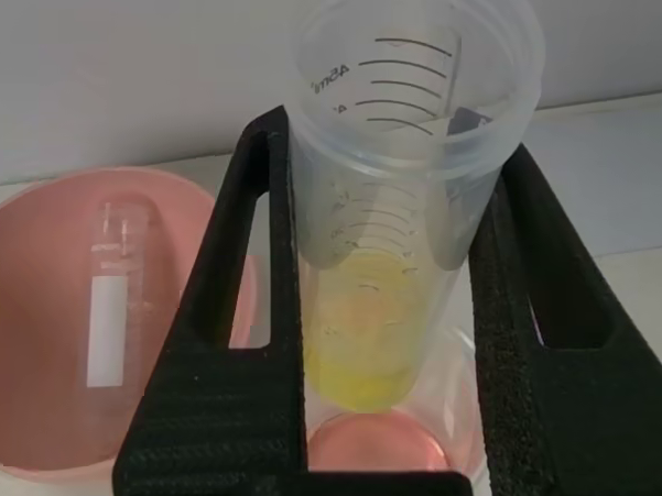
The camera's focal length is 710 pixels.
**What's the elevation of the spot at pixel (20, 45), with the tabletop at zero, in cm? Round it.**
11

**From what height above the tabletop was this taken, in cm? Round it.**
35

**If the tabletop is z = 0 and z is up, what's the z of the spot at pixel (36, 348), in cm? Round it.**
2

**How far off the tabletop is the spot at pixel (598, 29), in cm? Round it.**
6

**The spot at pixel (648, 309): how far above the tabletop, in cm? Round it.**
0

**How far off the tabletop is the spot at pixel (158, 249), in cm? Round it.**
3

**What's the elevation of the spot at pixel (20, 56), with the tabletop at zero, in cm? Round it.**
10

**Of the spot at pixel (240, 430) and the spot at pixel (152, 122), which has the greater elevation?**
spot at pixel (240, 430)

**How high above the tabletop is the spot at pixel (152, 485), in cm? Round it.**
28

